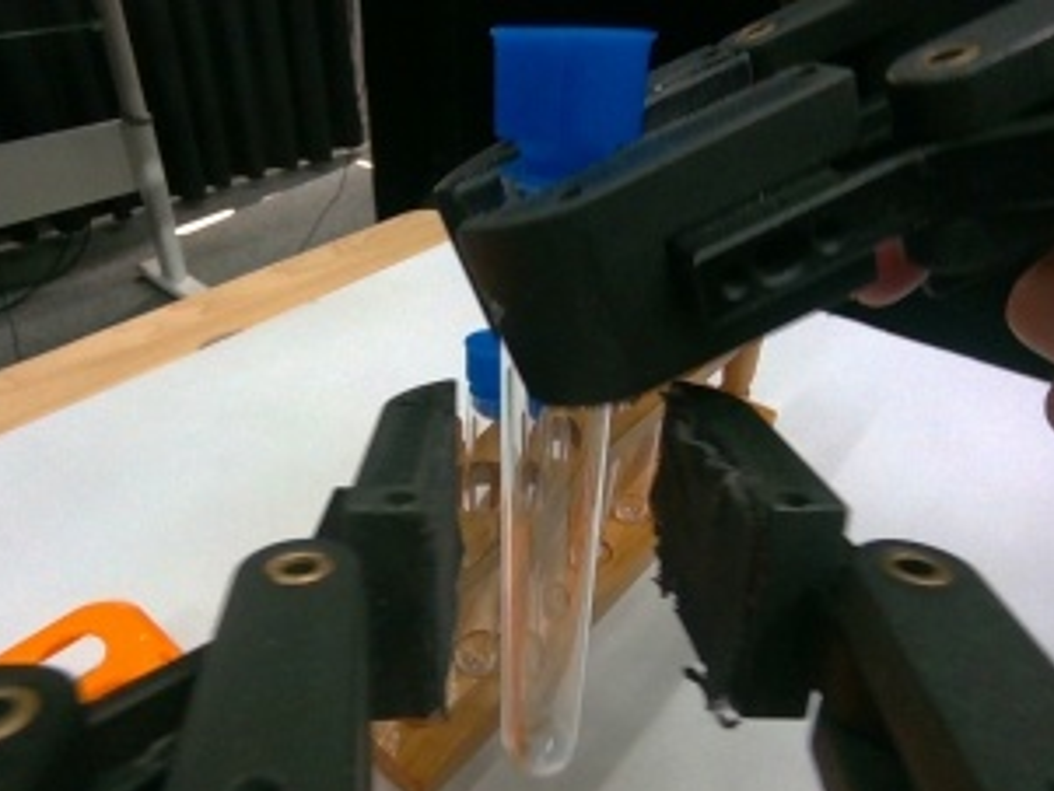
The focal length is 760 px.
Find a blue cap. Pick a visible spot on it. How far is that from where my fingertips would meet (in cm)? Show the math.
Where the fingertips would meet: pixel (555, 472), depth: about 11.4 cm
Blue cap: pixel (569, 68), depth: about 7.5 cm
Ahead = object depth - fingertip depth = 7.5 - 11.4 = -3.9 cm
Right of the fingertips: about -0.2 cm
Down from the fingertips: about -4.2 cm
Straight-line distance = sqrt(ahead^2 + right^2 + down^2) = sqrt((-3.9)^2 + (-0.2)^2 + (-4.2)^2) = 5.7 cm
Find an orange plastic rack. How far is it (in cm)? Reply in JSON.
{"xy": [110, 621], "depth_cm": 21.4}
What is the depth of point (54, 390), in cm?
42.7
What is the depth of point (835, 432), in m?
0.373
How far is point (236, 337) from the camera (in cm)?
43.5
